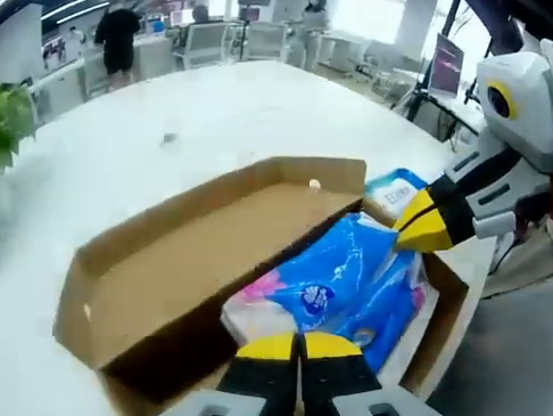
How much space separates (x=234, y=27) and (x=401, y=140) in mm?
3519

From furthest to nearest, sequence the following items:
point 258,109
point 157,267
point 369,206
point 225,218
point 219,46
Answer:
point 219,46, point 258,109, point 225,218, point 369,206, point 157,267

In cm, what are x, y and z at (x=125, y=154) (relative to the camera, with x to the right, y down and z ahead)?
(-31.1, -11.4, 41.5)

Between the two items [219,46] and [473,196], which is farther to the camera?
[219,46]

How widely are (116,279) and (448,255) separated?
0.458 metres

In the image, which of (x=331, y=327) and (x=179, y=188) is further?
(x=179, y=188)

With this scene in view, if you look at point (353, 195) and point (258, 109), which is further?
point (258, 109)

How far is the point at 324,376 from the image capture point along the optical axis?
0.204 feet

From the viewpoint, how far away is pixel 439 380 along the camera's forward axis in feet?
0.583

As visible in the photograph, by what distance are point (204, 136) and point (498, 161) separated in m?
0.485

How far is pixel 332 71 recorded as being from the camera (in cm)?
407.8

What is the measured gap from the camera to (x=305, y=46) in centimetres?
316.8

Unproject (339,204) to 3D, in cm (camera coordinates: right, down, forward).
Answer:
(6.5, -0.4, 24.3)

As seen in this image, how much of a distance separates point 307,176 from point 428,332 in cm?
23.7

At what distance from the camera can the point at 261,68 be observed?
2.973ft

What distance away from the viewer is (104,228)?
289 millimetres

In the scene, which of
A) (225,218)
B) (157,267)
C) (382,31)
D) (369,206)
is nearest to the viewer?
(157,267)

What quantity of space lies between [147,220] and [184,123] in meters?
0.332

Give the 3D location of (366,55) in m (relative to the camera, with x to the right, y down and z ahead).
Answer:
(1.707, -3.109, 3.867)

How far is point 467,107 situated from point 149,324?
120.7cm

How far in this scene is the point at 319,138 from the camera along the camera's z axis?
1.646 ft

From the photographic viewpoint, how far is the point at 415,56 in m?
3.283

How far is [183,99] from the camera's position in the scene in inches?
24.20
